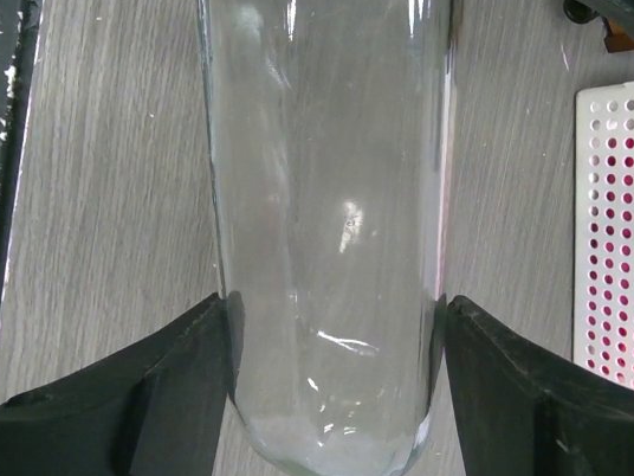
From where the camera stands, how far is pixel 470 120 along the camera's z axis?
386 millimetres

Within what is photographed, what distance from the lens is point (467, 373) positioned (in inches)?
4.64

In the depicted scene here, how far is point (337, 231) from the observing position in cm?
13.3

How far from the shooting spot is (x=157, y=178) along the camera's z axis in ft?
0.96

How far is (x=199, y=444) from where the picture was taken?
113mm

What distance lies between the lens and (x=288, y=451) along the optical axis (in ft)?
0.42

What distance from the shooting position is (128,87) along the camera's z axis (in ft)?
0.91

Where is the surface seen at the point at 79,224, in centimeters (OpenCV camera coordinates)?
(-12.6, -0.7, 28.0)

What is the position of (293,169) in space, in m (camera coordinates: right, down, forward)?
(-0.006, -0.018, 0.134)

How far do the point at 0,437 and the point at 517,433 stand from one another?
0.07m

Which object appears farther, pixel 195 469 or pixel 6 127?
pixel 6 127

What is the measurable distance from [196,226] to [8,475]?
0.846 ft

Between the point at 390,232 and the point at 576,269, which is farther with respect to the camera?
the point at 576,269

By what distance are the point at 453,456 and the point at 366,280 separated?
0.37m

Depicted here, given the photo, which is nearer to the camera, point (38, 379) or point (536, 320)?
point (38, 379)

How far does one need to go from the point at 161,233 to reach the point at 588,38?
389 millimetres

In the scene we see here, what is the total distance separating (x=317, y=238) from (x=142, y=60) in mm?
198

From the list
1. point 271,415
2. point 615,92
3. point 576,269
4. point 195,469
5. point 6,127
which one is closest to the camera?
point 195,469

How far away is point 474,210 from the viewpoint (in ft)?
1.32

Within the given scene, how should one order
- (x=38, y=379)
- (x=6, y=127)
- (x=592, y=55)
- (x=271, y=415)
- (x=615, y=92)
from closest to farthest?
(x=271, y=415) → (x=6, y=127) → (x=38, y=379) → (x=615, y=92) → (x=592, y=55)

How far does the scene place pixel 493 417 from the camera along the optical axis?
0.10 meters

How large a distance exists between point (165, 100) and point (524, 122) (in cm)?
28.4

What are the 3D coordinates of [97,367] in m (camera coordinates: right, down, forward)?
(-0.038, 0.022, 0.090)
